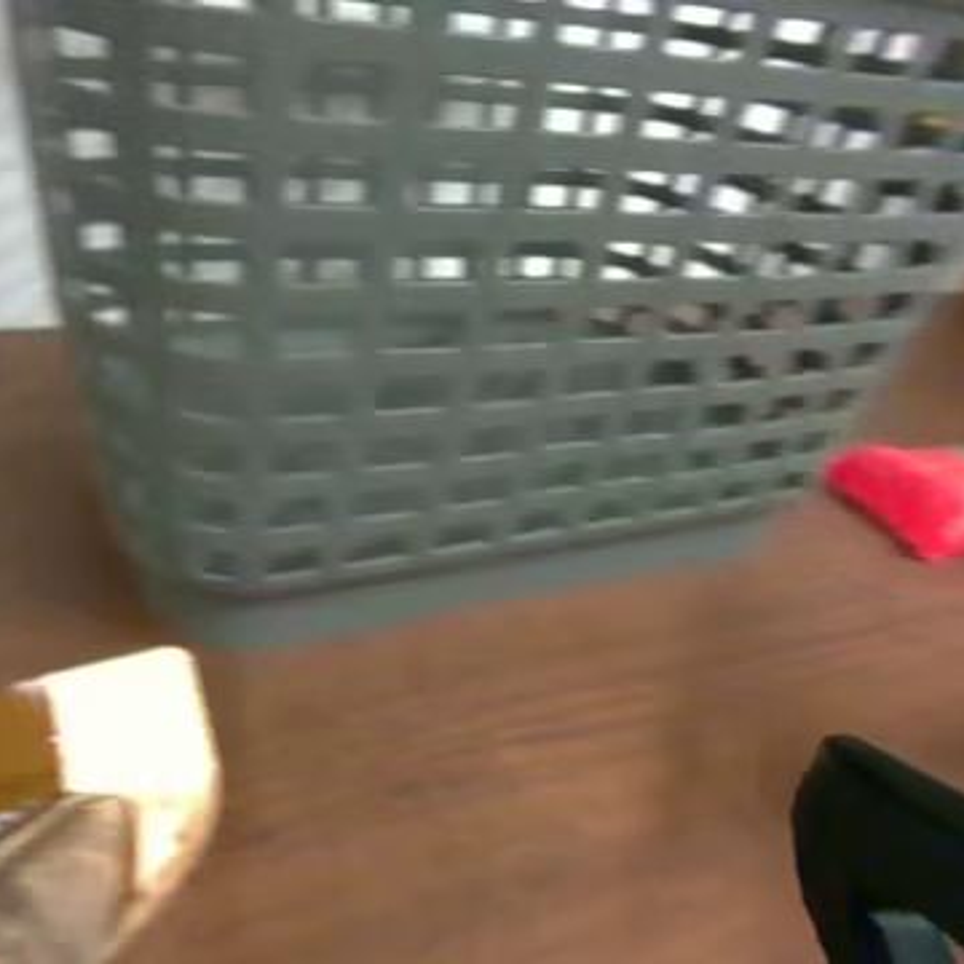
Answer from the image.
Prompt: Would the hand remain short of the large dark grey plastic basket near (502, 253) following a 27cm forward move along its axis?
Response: no

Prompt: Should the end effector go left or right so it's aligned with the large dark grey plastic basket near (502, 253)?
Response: right

